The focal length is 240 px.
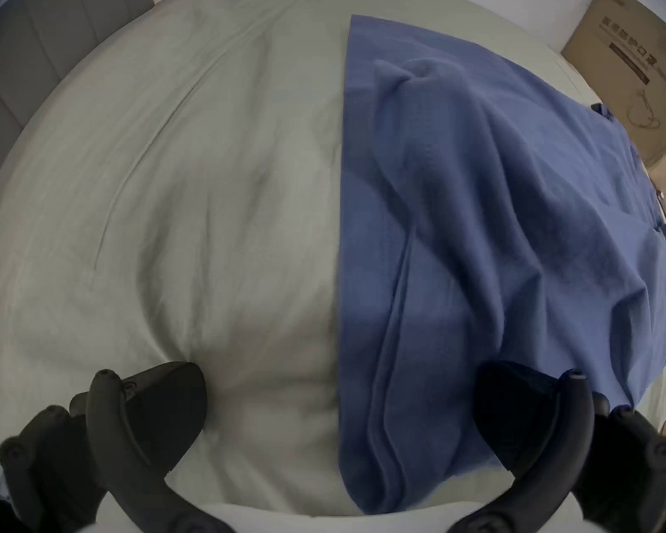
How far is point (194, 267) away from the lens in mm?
77

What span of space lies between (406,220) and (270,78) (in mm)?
111

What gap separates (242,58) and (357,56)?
7.7 centimetres

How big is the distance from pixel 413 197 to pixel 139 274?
109mm

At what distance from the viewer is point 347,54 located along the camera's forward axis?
0.372 feet

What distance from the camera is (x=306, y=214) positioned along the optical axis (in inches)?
3.26

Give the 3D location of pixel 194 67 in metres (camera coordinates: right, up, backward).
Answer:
(-0.100, 0.139, -0.111)

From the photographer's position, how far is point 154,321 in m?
0.073

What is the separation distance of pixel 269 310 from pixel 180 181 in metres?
0.066

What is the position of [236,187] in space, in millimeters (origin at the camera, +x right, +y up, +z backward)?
(-37, 30, -84)

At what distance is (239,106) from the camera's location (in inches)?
3.83

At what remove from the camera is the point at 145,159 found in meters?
0.087

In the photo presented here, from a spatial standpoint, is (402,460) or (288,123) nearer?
(402,460)

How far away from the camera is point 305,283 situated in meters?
0.078

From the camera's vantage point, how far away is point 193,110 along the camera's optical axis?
97 mm

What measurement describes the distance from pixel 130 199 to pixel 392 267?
0.117 m

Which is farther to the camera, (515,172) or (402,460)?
(515,172)

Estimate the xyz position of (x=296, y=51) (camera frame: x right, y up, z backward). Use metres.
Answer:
(-0.026, 0.143, -0.116)

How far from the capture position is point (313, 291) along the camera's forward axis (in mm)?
77
